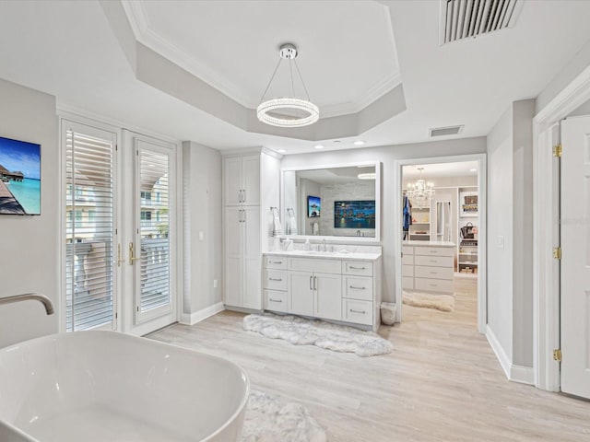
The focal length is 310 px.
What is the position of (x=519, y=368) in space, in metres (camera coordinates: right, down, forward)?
(1.89, 1.25, 2.63)

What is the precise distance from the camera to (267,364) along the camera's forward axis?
2.96m

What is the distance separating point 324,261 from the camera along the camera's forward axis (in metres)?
4.01

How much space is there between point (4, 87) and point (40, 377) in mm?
2053

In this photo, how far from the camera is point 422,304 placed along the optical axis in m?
4.84

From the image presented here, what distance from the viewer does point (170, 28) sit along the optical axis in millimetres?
2182

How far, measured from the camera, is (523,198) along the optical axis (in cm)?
261

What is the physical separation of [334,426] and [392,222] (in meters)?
2.68

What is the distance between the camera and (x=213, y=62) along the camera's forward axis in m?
2.64

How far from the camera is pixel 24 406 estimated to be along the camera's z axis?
1948 millimetres

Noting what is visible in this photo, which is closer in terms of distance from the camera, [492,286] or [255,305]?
[492,286]

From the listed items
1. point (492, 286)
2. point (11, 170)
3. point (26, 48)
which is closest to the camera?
point (26, 48)

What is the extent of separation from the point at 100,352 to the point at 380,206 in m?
3.41

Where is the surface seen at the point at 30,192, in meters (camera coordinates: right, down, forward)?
(-2.02, -0.22, 2.39)

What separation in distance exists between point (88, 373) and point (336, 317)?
261 centimetres

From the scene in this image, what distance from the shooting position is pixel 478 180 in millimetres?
3756

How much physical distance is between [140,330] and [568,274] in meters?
4.10

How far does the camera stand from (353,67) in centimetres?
273

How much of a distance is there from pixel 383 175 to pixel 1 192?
3863mm

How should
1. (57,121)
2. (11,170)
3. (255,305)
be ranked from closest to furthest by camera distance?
(11,170) < (57,121) < (255,305)

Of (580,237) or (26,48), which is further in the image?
(580,237)

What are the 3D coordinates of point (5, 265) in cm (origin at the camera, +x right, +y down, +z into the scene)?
(-210, 32, 226)

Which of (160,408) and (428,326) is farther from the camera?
(428,326)
